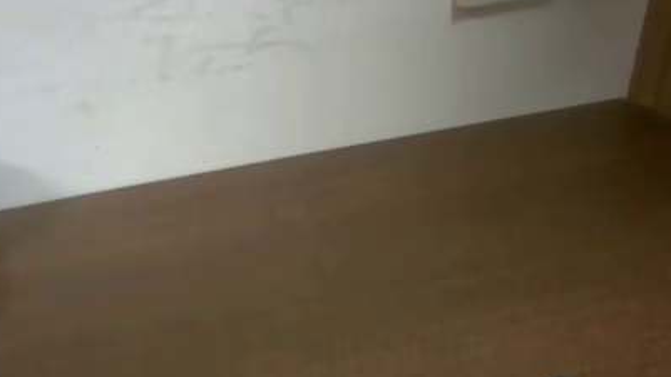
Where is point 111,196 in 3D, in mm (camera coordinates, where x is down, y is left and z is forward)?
(9, 250, 579)

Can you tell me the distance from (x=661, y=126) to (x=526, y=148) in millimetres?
163

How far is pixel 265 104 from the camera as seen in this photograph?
2.002 ft

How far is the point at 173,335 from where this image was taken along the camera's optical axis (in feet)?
1.220

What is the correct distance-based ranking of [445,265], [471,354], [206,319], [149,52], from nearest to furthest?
[471,354] < [206,319] < [445,265] < [149,52]

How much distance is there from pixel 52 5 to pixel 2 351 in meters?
0.332

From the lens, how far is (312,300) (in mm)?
402

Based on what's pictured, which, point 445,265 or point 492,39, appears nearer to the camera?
point 445,265

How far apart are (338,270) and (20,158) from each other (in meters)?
0.377

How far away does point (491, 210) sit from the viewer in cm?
50.8

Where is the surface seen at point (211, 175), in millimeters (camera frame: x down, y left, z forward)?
(-15, 144, 614)

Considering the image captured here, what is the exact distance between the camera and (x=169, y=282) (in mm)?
429

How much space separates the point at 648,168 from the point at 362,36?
1.027 feet

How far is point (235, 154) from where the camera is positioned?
62.4 centimetres

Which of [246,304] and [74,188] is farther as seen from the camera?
[74,188]

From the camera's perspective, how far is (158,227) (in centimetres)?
51.4

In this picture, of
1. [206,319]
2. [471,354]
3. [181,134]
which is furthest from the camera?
[181,134]

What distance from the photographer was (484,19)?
2.113ft

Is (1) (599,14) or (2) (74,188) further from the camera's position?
(1) (599,14)

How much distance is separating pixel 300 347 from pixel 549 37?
506 millimetres

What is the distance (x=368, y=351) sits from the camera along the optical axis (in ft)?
1.159

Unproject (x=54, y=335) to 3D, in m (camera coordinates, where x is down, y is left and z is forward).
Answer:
(0.109, 0.207, 0.374)

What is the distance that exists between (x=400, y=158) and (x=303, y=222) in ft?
0.552
